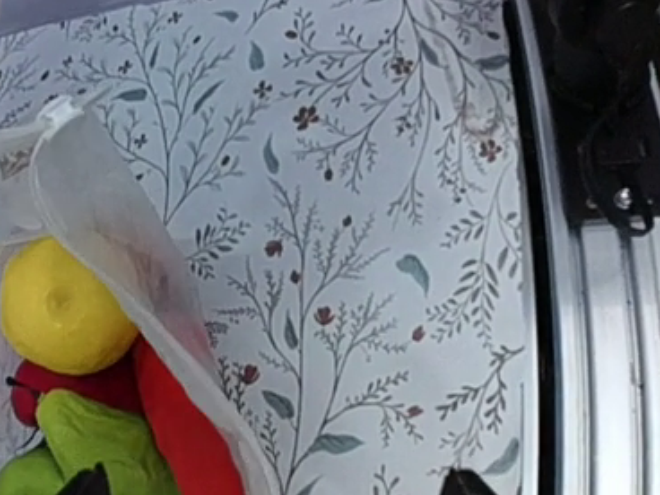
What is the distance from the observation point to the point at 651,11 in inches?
9.88

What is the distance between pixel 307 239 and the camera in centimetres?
38.1

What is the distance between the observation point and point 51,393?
27.4 centimetres

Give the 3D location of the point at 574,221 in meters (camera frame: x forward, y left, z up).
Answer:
(0.337, -0.142, 0.013)

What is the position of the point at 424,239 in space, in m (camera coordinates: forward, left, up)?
(0.362, -0.056, 0.004)

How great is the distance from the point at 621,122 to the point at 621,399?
161mm

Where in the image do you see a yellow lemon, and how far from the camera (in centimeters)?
[65, 305], 25.8 centimeters

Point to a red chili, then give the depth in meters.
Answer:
(187,458), 0.222 meters

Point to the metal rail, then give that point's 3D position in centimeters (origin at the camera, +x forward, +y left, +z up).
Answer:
(637, 359), at (30.2, -16.7, -6.3)

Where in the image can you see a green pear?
[110, 458]

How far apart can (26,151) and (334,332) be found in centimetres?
21.8

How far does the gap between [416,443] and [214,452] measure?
5.46 inches

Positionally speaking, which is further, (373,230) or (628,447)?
(373,230)

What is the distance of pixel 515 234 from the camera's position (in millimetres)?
348

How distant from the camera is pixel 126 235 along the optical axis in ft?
0.738

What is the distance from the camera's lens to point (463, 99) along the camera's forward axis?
1.283ft

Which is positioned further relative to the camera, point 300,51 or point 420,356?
point 300,51

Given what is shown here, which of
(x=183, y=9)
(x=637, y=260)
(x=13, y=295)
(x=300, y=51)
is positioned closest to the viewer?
(x=13, y=295)

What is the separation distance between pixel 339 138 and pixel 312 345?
0.139 meters

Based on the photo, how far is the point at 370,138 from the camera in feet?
1.304

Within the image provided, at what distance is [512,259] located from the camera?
1.125 feet

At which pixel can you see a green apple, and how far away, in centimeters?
(18, 494), 27.0 centimeters
